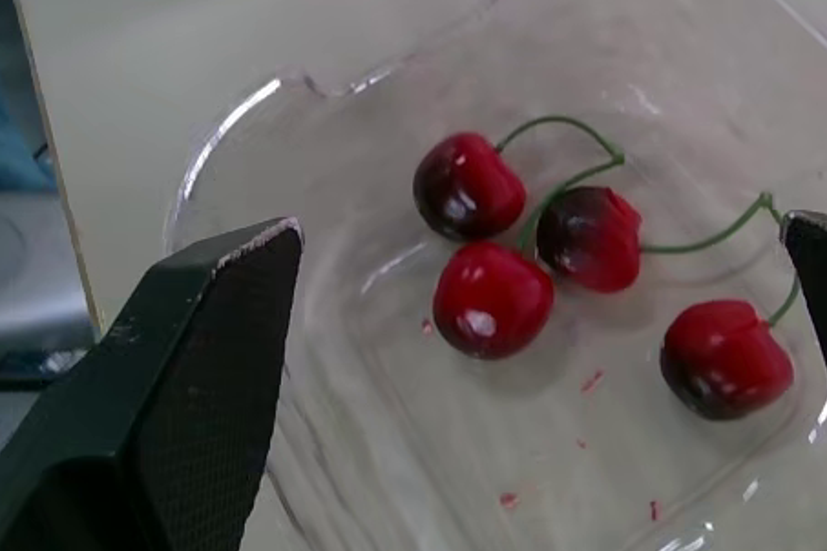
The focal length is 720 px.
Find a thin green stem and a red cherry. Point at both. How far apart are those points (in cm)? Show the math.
Thin green stem: at (616, 161), depth ~ 22.6 cm
Red cherry: at (493, 298), depth ~ 19.3 cm
Gap across the image ~ 5.4 cm
Depth gap = 22.6 - 19.3 = 3.3 cm
Distance = sqrt(gap across the image**2 + depth gap**2) = sqrt(5.4**2 + 3.3**2) = 6.3 cm
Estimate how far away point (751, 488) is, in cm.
18.8
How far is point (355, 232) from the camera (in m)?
0.224
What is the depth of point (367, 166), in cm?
23.3
